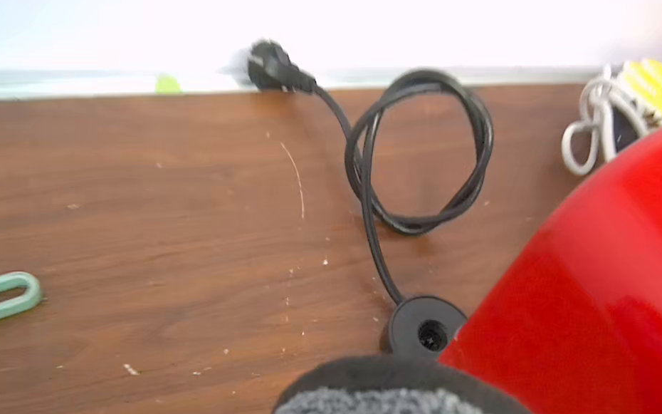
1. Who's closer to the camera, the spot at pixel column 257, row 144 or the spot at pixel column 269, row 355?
the spot at pixel column 269, row 355
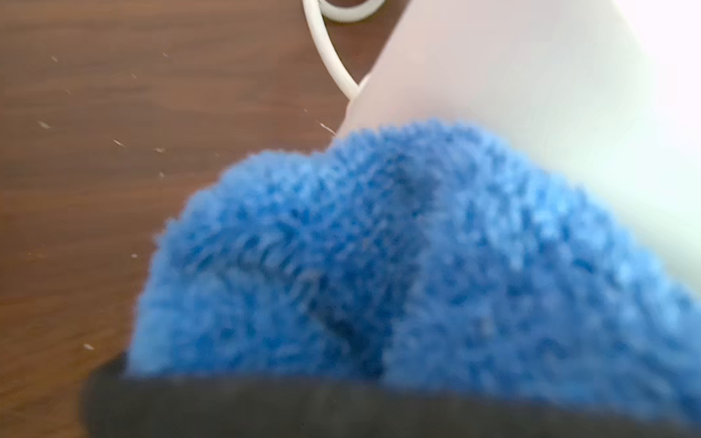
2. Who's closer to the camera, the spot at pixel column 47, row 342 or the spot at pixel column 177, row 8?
the spot at pixel column 47, row 342
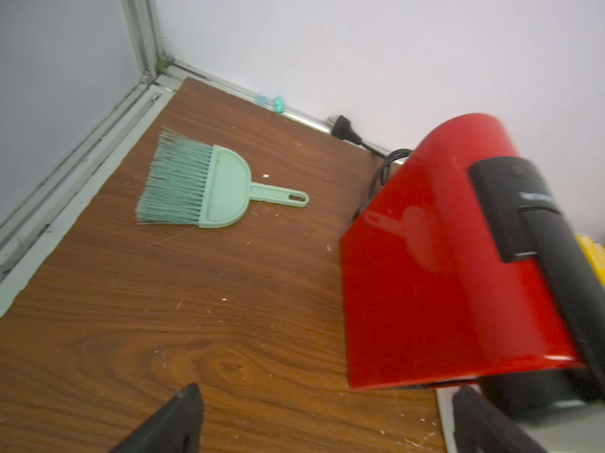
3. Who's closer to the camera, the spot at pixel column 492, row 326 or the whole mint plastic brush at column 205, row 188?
the spot at pixel column 492, row 326
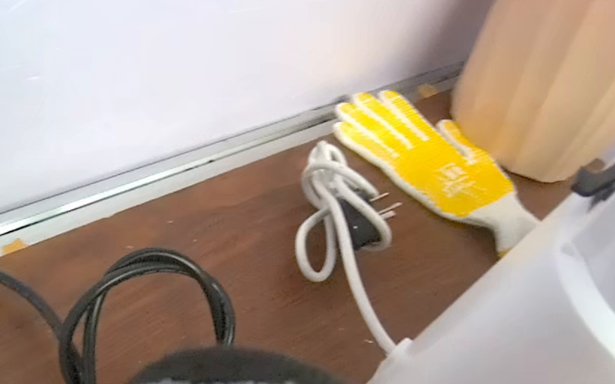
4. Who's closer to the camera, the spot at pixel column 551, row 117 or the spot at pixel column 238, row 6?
the spot at pixel column 238, row 6
